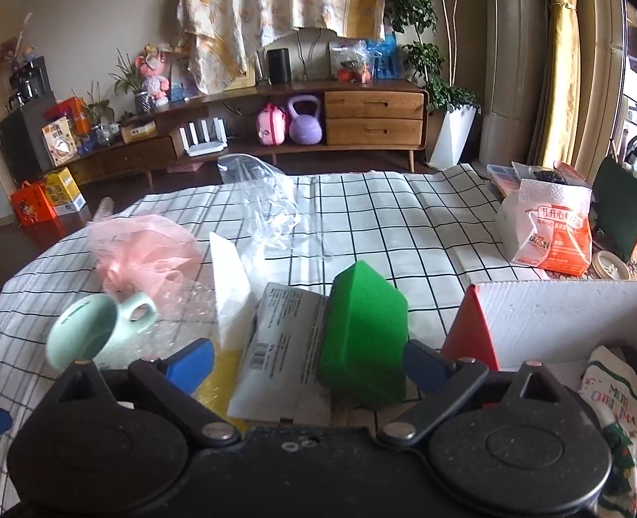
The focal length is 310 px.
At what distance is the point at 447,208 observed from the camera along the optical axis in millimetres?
416

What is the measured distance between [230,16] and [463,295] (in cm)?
167.5

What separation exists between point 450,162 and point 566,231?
55.80 inches

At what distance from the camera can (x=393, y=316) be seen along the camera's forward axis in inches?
9.28

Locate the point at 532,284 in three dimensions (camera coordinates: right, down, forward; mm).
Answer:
(141, 15, 166)

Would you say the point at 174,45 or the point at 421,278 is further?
the point at 174,45

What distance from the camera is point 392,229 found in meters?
0.385

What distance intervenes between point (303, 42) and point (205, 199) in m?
1.431

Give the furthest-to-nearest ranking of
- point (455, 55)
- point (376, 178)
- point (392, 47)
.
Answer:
point (392, 47) → point (455, 55) → point (376, 178)

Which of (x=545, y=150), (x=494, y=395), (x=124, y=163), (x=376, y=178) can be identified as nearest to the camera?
(x=494, y=395)

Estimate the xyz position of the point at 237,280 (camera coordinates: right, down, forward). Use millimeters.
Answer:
(-77, 20, 286)

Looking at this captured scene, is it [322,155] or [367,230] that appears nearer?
[367,230]

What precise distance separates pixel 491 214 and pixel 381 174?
0.197 m

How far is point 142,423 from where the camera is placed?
0.054 metres

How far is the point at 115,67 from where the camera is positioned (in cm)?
136.8

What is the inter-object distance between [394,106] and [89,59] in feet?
6.493

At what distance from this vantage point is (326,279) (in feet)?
1.071

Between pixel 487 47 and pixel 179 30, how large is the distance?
5.352ft

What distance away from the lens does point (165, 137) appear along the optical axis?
4.659ft

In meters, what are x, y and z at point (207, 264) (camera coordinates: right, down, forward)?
(-0.134, 0.006, 0.357)

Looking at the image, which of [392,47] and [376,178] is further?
[392,47]

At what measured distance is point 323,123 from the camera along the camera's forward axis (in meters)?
1.438

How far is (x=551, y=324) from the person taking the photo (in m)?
0.186
